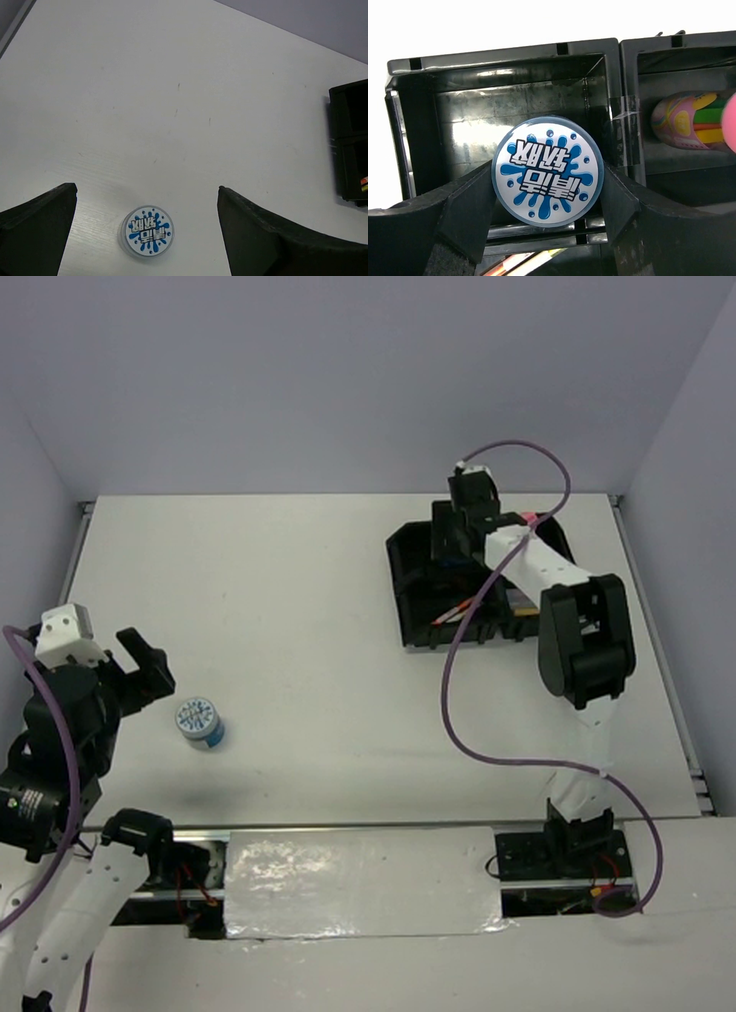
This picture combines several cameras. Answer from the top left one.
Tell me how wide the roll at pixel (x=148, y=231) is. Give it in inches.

~2.4 inches

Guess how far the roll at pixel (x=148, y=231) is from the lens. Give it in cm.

~31.6 centimeters

